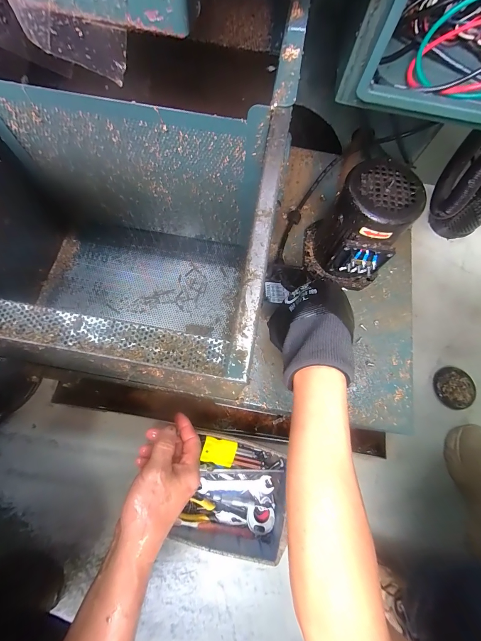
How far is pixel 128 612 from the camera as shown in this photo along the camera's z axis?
245 millimetres

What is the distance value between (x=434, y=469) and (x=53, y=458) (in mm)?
806

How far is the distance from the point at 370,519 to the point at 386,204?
23.22 inches

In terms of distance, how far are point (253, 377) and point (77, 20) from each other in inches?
16.34

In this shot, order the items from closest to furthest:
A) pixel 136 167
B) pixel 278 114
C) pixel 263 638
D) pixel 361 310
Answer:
pixel 278 114 → pixel 136 167 → pixel 361 310 → pixel 263 638

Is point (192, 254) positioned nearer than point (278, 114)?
No

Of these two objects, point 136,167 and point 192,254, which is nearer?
point 136,167

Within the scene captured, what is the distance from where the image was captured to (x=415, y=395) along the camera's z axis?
0.662 meters

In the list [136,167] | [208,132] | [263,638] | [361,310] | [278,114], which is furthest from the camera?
[263,638]

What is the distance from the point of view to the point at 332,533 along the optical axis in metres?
0.218

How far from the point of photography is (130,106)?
0.863 ft

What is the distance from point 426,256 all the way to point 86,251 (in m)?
0.832

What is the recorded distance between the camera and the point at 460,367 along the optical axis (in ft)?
2.252

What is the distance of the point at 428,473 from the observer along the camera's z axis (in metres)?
0.595

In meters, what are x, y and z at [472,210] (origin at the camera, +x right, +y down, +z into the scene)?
(0.607, -0.289, 0.738)

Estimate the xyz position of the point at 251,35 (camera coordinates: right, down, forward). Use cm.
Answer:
(1.6, -39.1, 38.7)

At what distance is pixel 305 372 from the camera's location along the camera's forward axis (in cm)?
27.4

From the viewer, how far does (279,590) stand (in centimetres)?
54.2

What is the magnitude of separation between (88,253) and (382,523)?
29.74 inches

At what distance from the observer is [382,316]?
452 millimetres

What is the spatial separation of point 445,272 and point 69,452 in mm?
1022

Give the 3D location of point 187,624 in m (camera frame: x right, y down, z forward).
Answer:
(-0.098, 0.561, 0.520)

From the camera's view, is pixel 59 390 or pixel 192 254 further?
pixel 59 390
